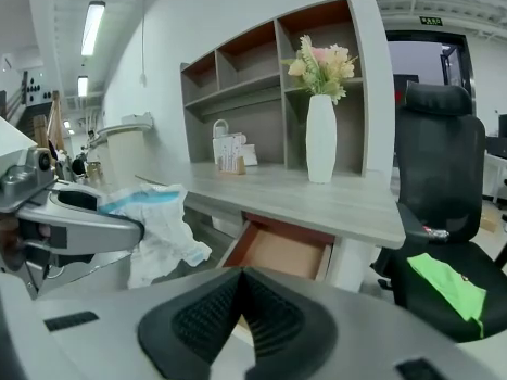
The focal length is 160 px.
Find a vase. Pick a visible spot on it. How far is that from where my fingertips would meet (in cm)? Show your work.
Where the fingertips would meet: pixel (231, 265), depth ≈ 10.7 cm
Vase: pixel (320, 133), depth ≈ 35.2 cm
Ahead = object depth - fingertip depth = 35.2 - 10.7 = 24.5 cm
Right of the fingertips ≈ 19.2 cm
Down from the fingertips ≈ -18.5 cm
Straight-line distance = sqrt(ahead^2 + right^2 + down^2) = sqrt(24.5^2 + 19.2^2 + (-18.5)^2) = 36.2 cm
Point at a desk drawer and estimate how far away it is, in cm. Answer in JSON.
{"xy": [267, 243], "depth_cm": 38.0}
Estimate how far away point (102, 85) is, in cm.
304.7
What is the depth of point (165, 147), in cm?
139.1
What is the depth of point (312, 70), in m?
0.28
